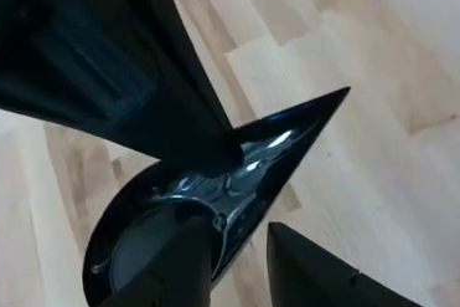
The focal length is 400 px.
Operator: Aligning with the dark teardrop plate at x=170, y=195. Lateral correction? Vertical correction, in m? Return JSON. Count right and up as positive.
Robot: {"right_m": -0.021, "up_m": 0.007}
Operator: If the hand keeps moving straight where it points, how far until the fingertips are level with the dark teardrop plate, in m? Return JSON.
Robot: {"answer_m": 0.012}
